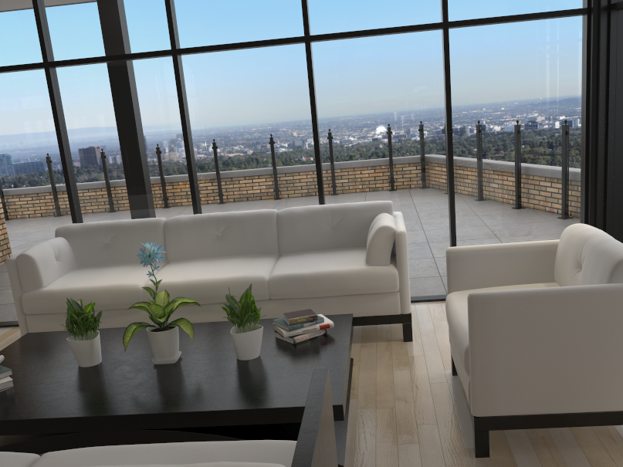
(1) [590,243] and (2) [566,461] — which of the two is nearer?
(2) [566,461]

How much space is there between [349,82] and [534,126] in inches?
54.9

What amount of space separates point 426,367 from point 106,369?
5.97ft

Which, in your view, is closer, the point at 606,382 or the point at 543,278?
the point at 606,382

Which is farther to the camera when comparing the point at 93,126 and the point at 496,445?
the point at 93,126

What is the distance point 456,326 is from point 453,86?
95.5 inches

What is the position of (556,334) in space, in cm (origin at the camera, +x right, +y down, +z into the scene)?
(101, 42, 279)

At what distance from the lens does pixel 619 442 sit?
2.94 meters

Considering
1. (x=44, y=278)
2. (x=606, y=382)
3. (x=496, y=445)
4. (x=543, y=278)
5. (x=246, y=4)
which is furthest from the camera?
(x=246, y=4)

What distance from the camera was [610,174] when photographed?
493 centimetres

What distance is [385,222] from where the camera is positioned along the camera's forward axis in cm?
444

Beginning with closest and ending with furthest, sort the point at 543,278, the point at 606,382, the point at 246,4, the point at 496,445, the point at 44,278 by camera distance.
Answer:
the point at 606,382, the point at 496,445, the point at 543,278, the point at 44,278, the point at 246,4

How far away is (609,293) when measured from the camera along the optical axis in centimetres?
274

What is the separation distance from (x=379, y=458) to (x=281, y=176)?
109 inches

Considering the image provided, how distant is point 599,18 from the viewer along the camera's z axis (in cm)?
475

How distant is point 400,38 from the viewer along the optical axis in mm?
5024

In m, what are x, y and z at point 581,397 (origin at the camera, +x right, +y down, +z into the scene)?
(1.14, 0.69, 2.83)

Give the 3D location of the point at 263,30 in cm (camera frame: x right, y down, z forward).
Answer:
(-35, -147, 510)

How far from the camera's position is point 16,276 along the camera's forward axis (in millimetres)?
4623

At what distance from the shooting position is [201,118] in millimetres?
5263

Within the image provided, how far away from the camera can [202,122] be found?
5268 mm

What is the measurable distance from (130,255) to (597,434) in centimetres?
346

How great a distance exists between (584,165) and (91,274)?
12.0 feet
